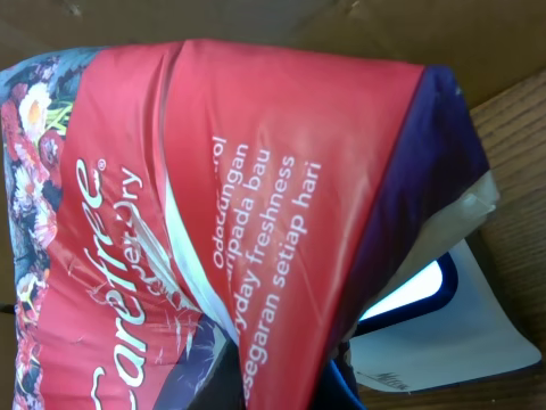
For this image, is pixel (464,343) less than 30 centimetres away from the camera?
yes
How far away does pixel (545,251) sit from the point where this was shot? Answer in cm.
19.4
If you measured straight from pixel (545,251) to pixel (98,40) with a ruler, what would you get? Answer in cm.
27.0
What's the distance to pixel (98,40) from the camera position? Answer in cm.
20.5
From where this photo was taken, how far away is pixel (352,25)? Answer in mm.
204
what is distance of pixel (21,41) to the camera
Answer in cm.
20.4
